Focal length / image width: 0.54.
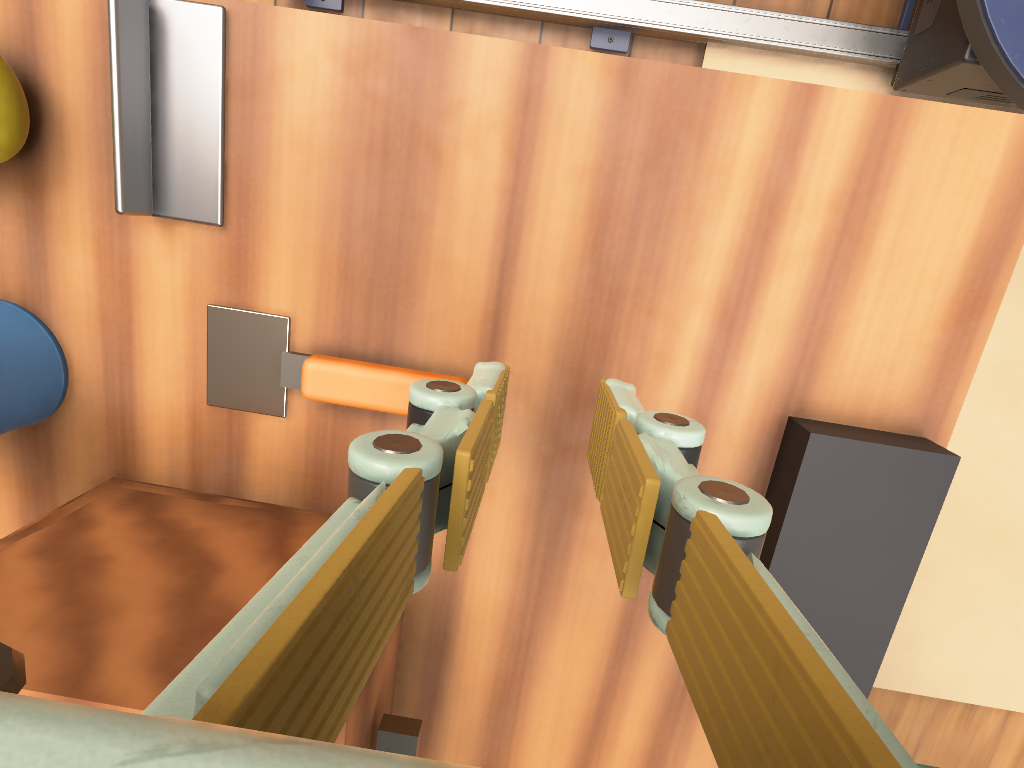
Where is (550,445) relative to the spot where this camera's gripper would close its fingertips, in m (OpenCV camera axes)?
(0.005, 0.011, 0.060)

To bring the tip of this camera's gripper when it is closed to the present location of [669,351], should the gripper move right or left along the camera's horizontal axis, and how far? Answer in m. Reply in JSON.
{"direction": "right", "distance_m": 0.055}

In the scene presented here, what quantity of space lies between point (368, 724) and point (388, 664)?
1.07 inches

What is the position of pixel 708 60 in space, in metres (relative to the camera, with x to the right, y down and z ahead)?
(0.296, -0.488, 0.852)

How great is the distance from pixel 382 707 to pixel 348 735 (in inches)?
2.58

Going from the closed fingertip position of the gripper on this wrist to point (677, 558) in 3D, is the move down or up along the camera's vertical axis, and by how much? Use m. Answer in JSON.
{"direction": "down", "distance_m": 0.021}

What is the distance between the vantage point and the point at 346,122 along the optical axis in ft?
0.753

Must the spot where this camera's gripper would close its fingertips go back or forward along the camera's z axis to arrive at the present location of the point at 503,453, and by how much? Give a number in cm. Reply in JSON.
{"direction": "forward", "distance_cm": 6.3}

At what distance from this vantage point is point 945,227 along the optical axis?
225 millimetres

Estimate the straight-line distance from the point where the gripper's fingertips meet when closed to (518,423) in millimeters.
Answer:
59

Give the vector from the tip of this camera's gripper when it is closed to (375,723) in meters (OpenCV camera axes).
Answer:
(-0.070, 0.126, 0.038)

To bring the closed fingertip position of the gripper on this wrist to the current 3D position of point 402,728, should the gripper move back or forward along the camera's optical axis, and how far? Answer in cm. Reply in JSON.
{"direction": "forward", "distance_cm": 2.5}

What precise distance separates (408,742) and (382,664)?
0.030 m

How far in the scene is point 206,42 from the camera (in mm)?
222

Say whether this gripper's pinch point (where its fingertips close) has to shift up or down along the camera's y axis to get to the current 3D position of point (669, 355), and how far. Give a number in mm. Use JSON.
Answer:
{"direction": "up", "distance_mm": 29}

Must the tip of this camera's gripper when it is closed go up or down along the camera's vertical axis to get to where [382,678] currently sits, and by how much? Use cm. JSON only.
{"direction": "down", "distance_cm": 10.7}

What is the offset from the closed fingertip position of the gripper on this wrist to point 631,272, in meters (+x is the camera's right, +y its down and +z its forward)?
(0.037, -0.064, 0.038)

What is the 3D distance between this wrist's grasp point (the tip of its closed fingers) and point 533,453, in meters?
0.064

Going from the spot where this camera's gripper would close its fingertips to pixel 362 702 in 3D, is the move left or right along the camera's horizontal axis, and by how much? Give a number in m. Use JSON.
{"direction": "left", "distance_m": 0.067}

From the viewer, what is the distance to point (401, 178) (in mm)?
234
